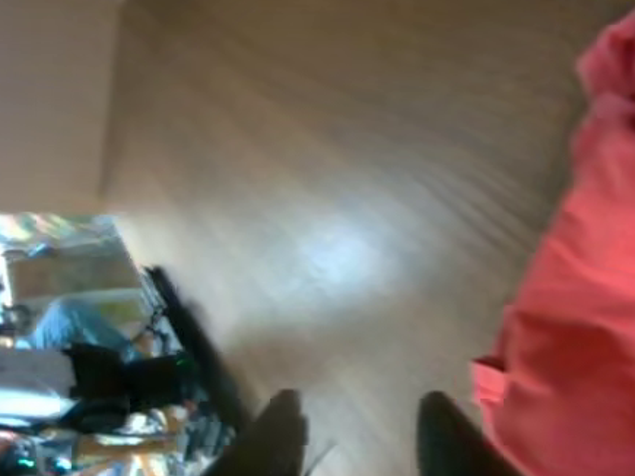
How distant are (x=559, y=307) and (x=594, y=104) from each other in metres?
0.095

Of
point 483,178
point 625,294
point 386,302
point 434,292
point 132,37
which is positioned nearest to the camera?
point 625,294

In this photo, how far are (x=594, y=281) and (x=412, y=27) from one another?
0.214m

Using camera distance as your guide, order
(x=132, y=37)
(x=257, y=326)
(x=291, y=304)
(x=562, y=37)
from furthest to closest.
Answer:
(x=132, y=37) > (x=257, y=326) > (x=291, y=304) > (x=562, y=37)

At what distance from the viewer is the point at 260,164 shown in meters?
0.478

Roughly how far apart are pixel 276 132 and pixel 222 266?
0.176 m

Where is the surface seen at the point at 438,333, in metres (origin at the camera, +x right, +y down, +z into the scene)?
(0.080, 0.063, 0.304)

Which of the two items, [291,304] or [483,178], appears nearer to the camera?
[483,178]

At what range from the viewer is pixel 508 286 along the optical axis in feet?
0.862

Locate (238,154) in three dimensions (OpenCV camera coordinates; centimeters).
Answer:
(-8.2, -8.9, 51.3)

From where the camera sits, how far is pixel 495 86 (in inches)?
10.54

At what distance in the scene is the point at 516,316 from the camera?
22.1 cm

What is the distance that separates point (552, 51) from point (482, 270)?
0.127 meters

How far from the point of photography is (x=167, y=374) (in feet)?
1.805

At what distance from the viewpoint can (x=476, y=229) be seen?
0.279 m

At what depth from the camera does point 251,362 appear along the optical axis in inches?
19.63

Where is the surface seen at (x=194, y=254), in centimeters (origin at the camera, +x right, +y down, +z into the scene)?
(-15.1, 2.1, 60.8)

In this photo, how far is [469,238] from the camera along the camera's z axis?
0.284 metres

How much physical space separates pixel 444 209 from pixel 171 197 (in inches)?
18.28

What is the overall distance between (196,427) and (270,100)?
1.165 ft

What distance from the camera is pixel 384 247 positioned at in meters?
0.342

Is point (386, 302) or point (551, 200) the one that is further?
point (386, 302)

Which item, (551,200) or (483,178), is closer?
(551,200)
